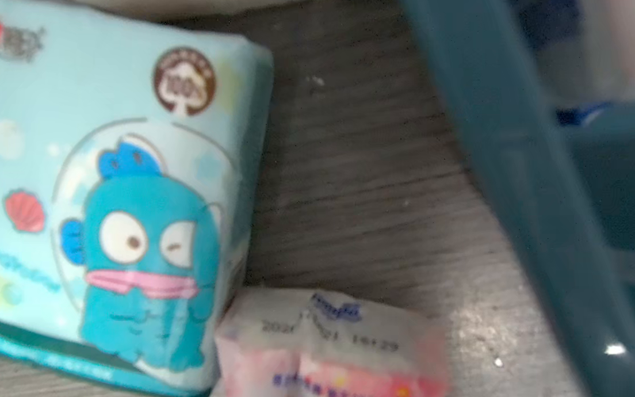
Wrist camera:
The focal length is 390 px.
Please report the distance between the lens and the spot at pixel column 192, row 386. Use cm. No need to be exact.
The depth is 8 centimeters.
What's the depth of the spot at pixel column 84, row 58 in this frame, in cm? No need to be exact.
That's 7 centimeters.
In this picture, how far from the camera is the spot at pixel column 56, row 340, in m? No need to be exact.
0.08 meters, roughly.
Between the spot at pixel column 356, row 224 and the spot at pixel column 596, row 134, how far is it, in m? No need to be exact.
It comes to 0.06 meters.
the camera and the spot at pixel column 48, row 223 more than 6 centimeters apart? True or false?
True
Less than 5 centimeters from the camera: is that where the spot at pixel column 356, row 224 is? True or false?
False
